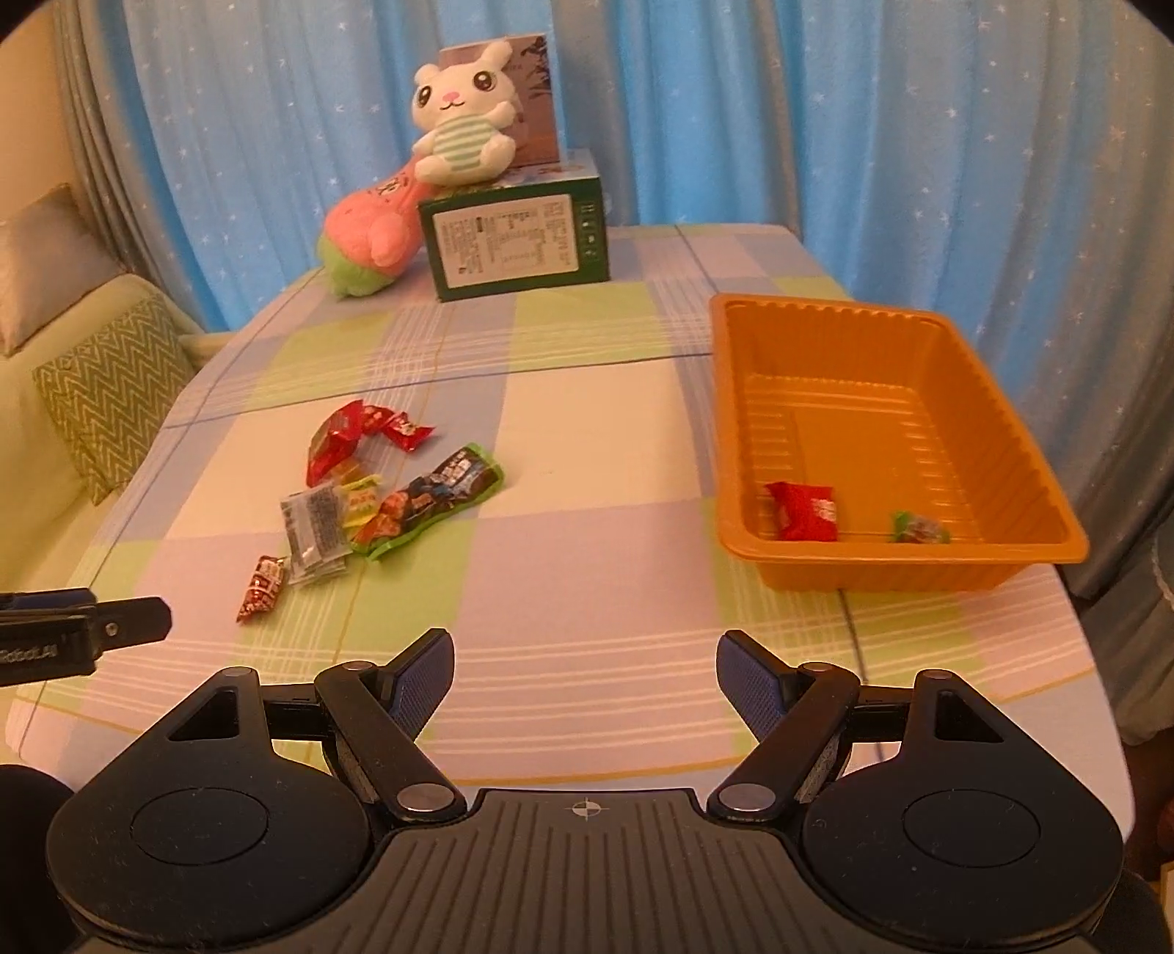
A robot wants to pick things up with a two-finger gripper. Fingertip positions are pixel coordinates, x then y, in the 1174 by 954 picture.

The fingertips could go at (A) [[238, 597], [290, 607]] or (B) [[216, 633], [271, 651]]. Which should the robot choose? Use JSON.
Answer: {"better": "A", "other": "misses"}

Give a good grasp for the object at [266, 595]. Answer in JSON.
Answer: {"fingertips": [[258, 638], [275, 548]]}

